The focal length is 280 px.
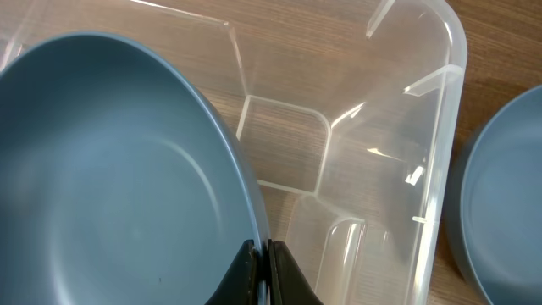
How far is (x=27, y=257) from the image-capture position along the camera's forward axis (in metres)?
0.166

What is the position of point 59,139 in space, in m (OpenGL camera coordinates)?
(-0.128, 0.008, -0.167)

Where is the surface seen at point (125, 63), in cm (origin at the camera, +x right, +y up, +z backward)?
(-7.2, 4.4, -13.8)

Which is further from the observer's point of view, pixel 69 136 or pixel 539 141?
pixel 539 141

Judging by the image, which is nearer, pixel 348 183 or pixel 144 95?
pixel 144 95

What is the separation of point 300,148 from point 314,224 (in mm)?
65

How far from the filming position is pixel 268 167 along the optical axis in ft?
0.763

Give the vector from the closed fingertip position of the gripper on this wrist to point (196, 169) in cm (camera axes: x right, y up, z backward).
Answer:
(-3.9, 2.5, -5.5)

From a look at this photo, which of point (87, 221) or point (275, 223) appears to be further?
point (275, 223)

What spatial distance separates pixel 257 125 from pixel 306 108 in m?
0.046

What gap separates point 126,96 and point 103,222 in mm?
77

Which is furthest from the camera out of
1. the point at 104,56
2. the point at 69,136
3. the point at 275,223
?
the point at 275,223

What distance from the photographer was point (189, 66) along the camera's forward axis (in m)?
0.233

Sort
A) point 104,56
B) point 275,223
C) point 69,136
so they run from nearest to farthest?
point 104,56 → point 69,136 → point 275,223

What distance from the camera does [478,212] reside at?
0.774ft

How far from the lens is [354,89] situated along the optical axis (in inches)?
8.85

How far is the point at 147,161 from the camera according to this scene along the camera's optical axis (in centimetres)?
15.7

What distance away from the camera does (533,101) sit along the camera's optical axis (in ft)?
0.729

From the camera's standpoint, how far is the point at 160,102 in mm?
150

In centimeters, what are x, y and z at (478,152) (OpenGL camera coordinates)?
(18.7, -0.1, -24.1)

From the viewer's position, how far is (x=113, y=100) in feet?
0.508

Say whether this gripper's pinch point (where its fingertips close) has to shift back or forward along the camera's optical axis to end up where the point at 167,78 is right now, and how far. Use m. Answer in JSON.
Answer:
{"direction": "forward", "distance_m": 0.043}

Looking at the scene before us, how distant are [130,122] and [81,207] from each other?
0.063m

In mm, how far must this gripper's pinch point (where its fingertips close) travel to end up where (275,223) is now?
136

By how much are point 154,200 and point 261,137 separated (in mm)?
107

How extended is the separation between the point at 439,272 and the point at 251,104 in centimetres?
21.3

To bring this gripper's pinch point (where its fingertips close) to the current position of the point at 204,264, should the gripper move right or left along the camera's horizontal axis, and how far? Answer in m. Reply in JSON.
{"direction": "left", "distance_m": 0.033}
